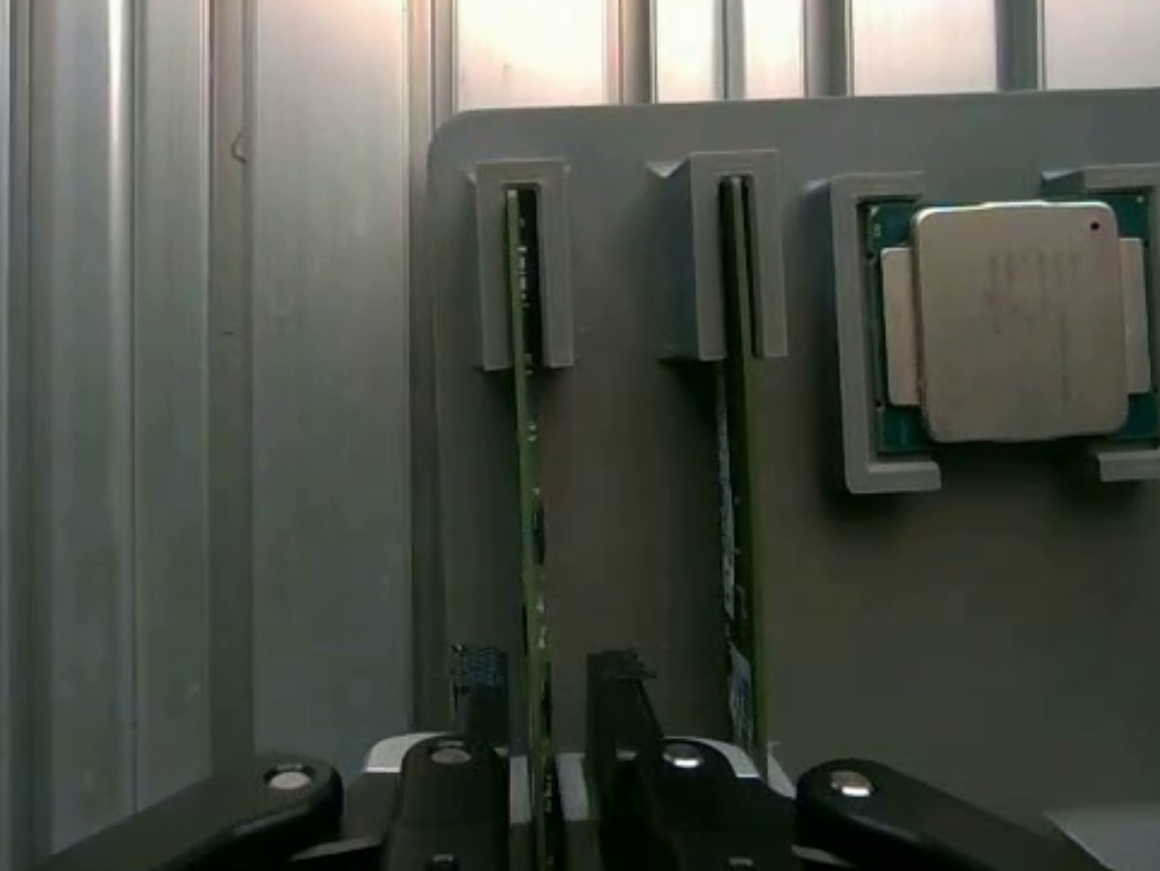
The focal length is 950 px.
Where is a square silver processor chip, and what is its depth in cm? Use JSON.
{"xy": [1016, 323], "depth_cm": 16.9}
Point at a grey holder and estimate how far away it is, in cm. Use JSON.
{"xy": [937, 677], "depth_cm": 18.1}
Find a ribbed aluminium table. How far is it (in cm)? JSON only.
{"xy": [22, 338], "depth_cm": 18.6}
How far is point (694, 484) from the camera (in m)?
0.180
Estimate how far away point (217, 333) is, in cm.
18.7
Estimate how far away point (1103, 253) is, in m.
0.170
